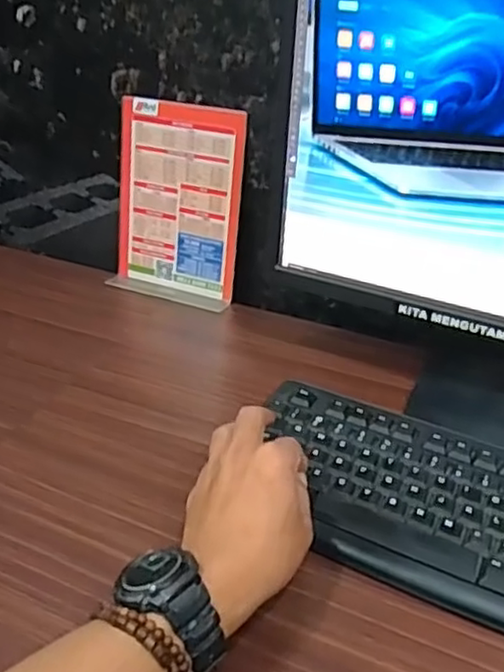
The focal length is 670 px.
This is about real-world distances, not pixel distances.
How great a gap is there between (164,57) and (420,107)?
0.309 metres

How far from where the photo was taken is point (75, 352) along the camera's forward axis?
645mm

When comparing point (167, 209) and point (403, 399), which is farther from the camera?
point (167, 209)

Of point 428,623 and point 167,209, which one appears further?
point 167,209

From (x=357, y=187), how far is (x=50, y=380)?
1.053 ft

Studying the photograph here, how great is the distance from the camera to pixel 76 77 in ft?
2.433

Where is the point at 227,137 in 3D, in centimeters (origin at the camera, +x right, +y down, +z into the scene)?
(-2.6, -21.1, 69.8)

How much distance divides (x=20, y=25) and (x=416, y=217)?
20.25 inches

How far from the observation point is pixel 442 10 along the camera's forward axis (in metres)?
0.475

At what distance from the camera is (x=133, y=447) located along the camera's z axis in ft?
1.764

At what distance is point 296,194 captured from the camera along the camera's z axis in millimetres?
588

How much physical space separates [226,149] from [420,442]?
0.367m

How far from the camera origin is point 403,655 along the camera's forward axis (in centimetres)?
39.8

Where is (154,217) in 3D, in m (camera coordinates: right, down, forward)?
(-0.112, -0.137, 0.762)

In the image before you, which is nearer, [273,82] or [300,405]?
[300,405]

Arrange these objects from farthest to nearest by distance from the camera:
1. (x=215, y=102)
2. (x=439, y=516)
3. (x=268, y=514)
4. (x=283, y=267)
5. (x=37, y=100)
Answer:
(x=37, y=100)
(x=215, y=102)
(x=283, y=267)
(x=439, y=516)
(x=268, y=514)

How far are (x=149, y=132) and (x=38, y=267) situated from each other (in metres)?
0.241

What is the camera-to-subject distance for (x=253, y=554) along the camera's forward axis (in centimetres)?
37.4

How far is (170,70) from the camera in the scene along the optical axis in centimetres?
69.2

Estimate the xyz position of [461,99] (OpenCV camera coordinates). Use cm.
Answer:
(15.7, -17.7, 49.2)

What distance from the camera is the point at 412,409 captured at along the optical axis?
598 mm

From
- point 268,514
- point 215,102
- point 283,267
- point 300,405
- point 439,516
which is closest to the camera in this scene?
point 268,514

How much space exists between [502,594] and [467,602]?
0.021 m
